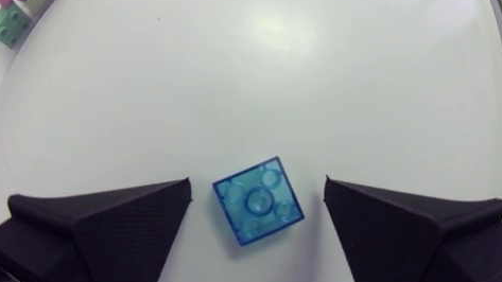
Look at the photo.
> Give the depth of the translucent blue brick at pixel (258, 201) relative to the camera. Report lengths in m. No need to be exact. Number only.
0.10
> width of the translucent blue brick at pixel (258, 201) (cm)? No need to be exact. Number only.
3
